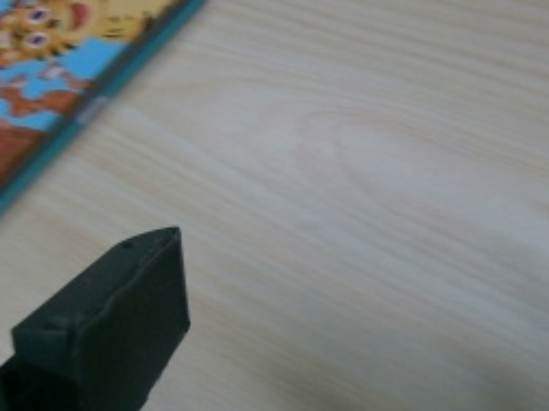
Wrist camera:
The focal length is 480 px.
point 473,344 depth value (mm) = 119
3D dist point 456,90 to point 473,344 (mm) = 88
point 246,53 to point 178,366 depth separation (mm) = 55
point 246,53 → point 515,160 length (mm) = 108
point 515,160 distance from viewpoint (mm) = 143
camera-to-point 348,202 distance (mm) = 148
